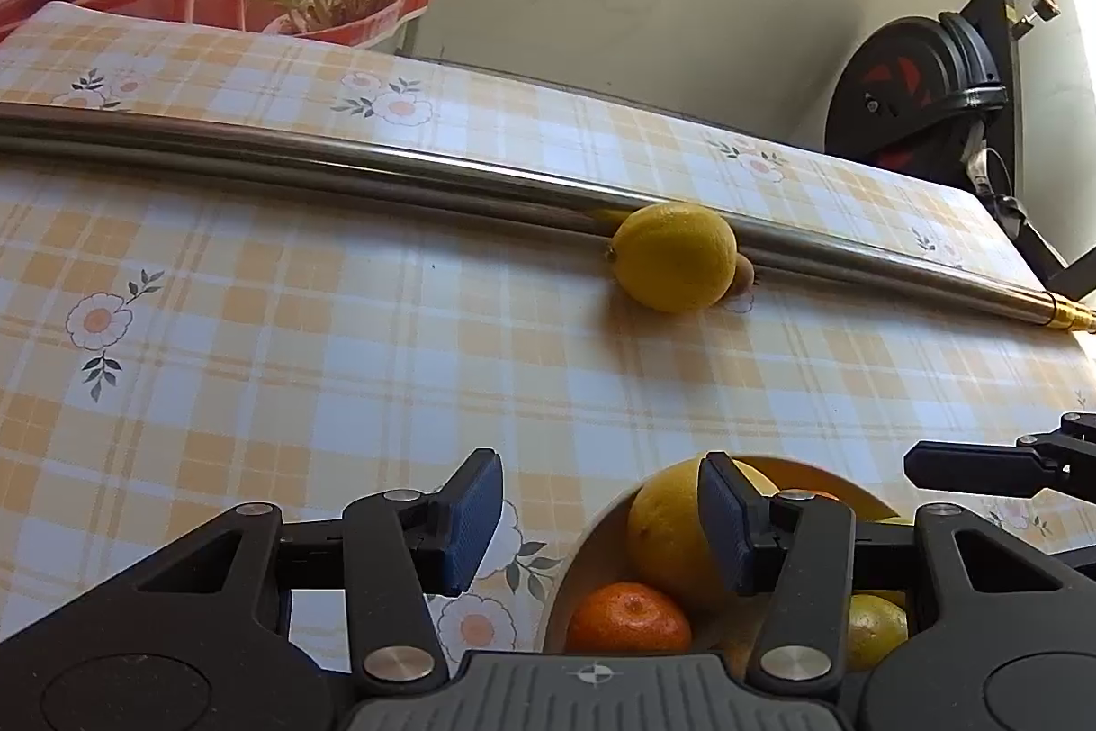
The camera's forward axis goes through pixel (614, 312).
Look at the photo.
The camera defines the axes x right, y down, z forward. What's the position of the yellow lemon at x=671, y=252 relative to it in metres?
(0.035, -0.025, 0.312)
